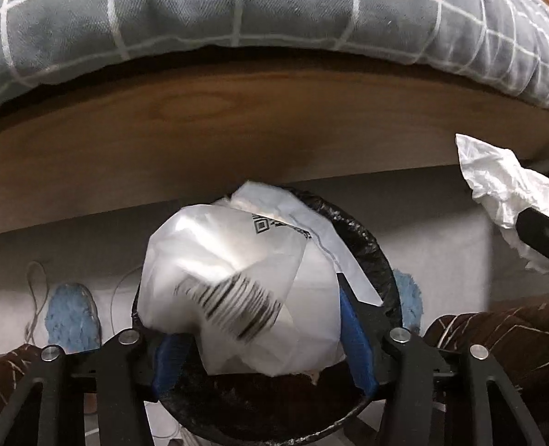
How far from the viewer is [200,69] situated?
0.429 feet

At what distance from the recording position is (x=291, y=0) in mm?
84

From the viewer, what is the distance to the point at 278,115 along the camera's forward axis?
183 mm

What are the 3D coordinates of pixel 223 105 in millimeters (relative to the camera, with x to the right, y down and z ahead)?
(-30, -72, 160)

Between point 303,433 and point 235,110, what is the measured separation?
0.989 ft

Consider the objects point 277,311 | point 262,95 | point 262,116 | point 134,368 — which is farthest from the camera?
point 262,116

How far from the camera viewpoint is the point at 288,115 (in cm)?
18.6

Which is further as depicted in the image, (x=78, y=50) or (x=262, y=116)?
(x=262, y=116)

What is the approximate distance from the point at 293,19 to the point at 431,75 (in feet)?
0.420

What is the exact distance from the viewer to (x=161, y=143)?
7.15 inches

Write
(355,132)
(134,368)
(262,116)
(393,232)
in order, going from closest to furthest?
1. (134,368)
2. (262,116)
3. (355,132)
4. (393,232)

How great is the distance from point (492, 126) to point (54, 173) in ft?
1.469

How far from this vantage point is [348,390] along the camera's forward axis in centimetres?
27.7

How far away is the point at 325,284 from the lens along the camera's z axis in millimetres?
100

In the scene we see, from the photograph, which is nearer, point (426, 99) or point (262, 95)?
point (262, 95)

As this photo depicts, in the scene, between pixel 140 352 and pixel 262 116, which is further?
pixel 262 116

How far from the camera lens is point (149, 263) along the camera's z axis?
0.086m

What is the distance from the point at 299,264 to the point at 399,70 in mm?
149

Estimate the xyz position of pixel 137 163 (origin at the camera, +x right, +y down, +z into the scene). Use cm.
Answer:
(-10.6, -4.6, 19.8)

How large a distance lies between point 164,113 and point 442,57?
169 mm

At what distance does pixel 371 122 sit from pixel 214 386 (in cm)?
33.1

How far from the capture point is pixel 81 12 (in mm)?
62

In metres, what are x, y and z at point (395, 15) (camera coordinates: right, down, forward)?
(0.056, -0.093, 0.094)
